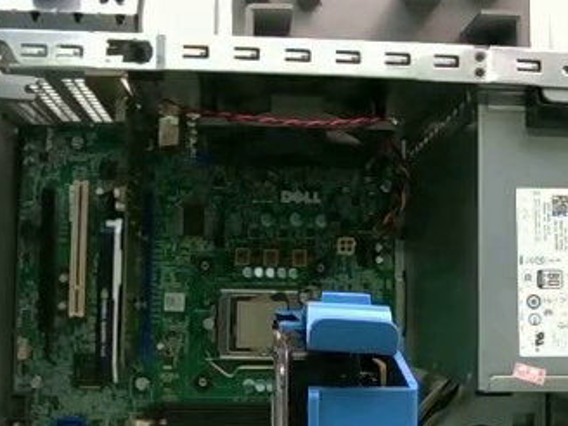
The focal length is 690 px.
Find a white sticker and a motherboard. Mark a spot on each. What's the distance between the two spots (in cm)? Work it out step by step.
White sticker: at (561, 220), depth ≈ 31.7 cm
Motherboard: at (168, 229), depth ≈ 44.4 cm
Difference in the image plane ≈ 20.6 cm
Depth difference = 44.4 - 31.7 = 12.7 cm
Straight-line distance = √(difference in the image plane² + depth difference²) = √(20.6² + 12.7²) = 24.2 cm
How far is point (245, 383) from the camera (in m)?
0.440
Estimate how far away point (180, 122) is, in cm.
42.9
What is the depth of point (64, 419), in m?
0.425
